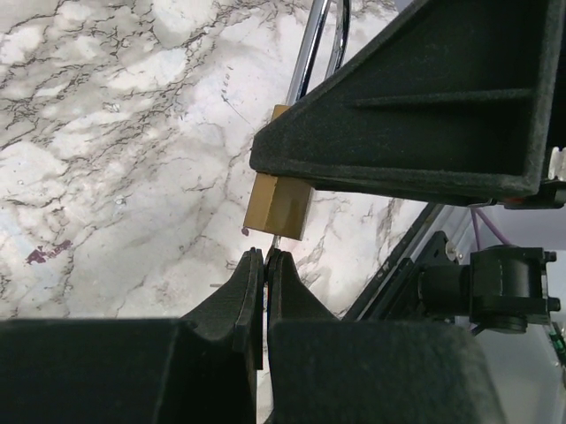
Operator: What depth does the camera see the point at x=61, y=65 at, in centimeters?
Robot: Approx. 23.5 cm.
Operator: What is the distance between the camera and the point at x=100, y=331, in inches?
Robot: Approx. 1.4 in.
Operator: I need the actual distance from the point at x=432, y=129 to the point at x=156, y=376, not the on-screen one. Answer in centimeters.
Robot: Approx. 9.3 cm.
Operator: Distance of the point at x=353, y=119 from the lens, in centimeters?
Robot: Approx. 10.6 cm.
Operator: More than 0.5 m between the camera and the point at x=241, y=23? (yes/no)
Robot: No.
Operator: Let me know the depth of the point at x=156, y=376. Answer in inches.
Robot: Approx. 1.3 in.
